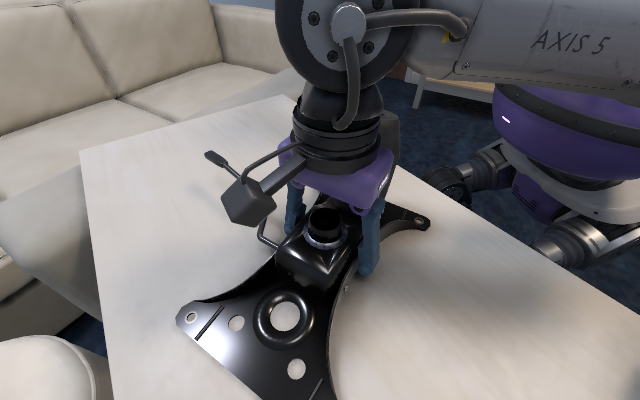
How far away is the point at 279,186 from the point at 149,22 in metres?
1.603

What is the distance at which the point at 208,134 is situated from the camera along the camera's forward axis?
50.7cm

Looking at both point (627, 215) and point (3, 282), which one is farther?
point (3, 282)

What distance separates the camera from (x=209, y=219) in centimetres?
34.7

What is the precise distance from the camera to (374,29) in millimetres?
117

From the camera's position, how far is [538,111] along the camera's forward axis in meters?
0.518

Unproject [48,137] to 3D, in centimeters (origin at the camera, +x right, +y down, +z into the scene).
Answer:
(-103.2, -23.8, 96.5)

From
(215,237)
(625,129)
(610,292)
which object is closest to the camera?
(215,237)

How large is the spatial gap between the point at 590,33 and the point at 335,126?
0.135 m

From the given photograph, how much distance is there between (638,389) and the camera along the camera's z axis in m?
0.214

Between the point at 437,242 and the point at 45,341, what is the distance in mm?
731

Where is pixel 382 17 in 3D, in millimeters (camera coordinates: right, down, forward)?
(27, -78, 108)

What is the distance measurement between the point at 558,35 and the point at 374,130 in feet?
0.331

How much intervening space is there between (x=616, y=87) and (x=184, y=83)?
5.290 feet

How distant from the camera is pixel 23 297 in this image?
71.2cm

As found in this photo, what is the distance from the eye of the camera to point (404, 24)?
0.111 meters

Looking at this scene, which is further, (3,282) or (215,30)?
(215,30)

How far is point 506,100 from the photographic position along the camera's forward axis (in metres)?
0.594

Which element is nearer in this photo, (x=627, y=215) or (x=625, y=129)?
(x=625, y=129)

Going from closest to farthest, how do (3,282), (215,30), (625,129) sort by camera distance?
(625,129)
(3,282)
(215,30)

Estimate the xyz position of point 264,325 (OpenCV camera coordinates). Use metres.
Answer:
(-0.053, 0.120, 0.244)

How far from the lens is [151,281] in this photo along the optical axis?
0.281m

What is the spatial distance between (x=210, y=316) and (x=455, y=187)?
34.34 inches
